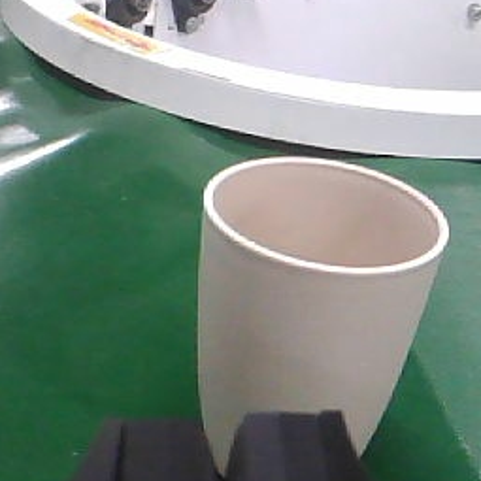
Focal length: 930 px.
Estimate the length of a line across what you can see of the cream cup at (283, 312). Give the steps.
Physical size ~ 7.1 cm
Edge pixels: (199, 312), (423, 312)
Size in the image = 423 - 199 = 224 px
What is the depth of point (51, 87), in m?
0.637
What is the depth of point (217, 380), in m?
0.300
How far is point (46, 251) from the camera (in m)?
0.447
